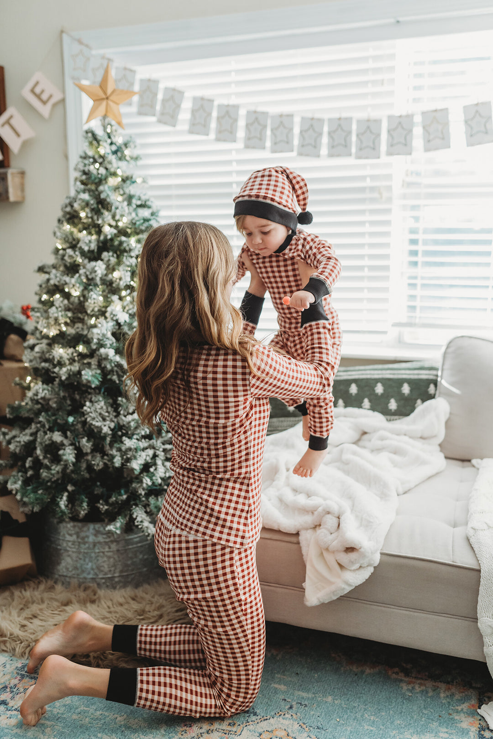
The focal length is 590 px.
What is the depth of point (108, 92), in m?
2.51
